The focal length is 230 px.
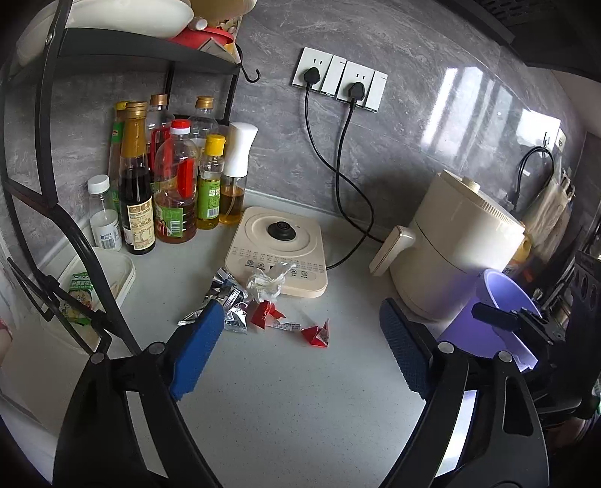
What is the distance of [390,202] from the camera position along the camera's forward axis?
505mm

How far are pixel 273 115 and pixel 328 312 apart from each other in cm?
38.1

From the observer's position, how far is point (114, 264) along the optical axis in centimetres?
26.9

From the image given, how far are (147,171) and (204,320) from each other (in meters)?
0.298

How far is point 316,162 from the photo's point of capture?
1.526 feet

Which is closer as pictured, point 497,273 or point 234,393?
point 234,393

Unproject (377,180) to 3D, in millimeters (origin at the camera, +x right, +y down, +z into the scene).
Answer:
(170, -132, 479)

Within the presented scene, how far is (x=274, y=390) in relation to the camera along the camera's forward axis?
23.0 centimetres

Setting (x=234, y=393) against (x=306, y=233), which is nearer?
(x=234, y=393)

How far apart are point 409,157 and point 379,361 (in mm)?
406

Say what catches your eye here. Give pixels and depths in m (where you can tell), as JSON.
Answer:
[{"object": "purple bucket", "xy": [471, 333], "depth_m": 0.243}, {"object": "crumpled clear wrapper", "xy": [267, 282]}, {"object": "silver foil wrapper", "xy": [227, 304]}, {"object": "white tray", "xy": [119, 264], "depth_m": 0.274}, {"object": "black rack", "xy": [124, 56]}, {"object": "red wrapper", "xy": [265, 314], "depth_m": 0.289}]

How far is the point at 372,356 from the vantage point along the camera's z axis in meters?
0.302

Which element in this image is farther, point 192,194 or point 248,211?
point 248,211

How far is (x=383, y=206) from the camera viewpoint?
513mm

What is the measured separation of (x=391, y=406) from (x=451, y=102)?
22.62 inches

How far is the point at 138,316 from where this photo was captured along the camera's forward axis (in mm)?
244

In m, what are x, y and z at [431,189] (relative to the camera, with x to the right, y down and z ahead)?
(0.251, -0.098, 0.384)

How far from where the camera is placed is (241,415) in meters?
0.193
